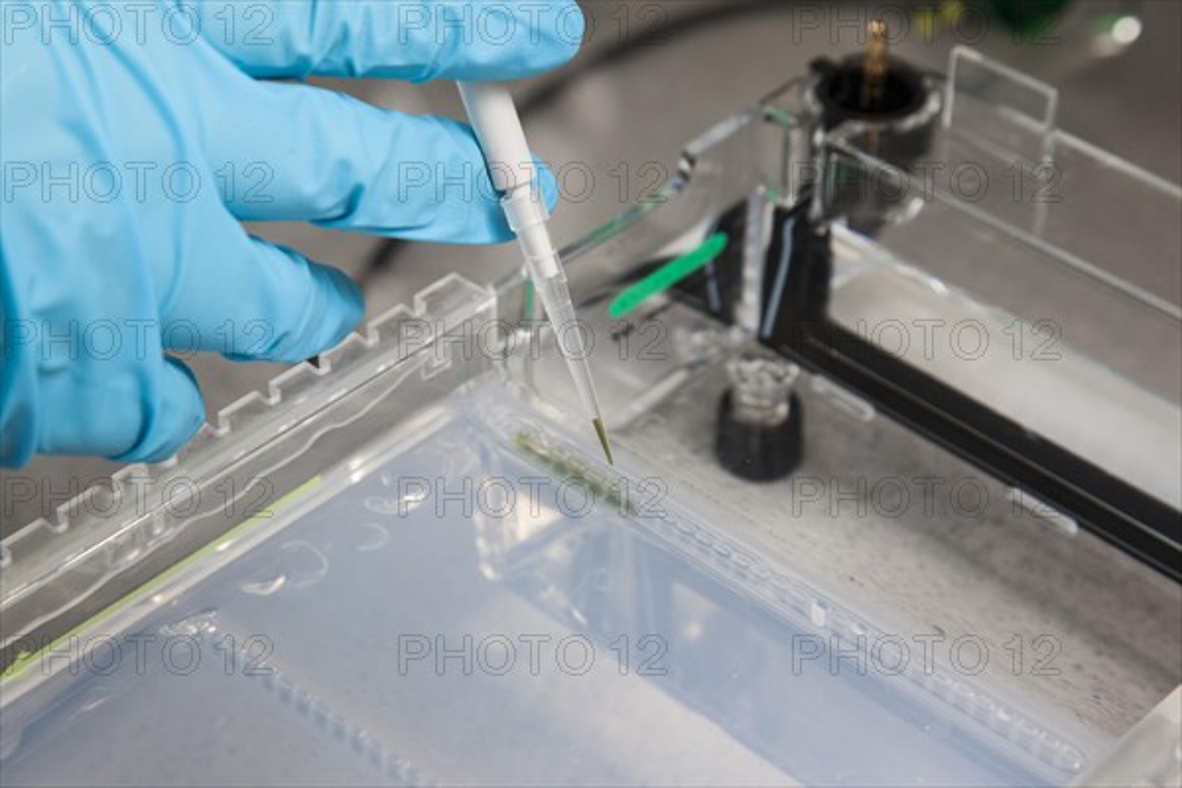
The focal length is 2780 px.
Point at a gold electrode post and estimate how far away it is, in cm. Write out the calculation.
Position in the image: (875, 67)
Endpoints: (869, 111), (879, 20)
Size in pixels = √((879 - 869)² + (111 - 20)²) = 92 px
Real size ≈ 2.1 cm
Distance = focal length · real size / size in pixels = 2780 · 2.1 / 92 = 63.5 cm
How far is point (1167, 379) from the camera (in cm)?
58.6
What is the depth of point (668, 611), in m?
0.560
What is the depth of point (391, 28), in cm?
49.9
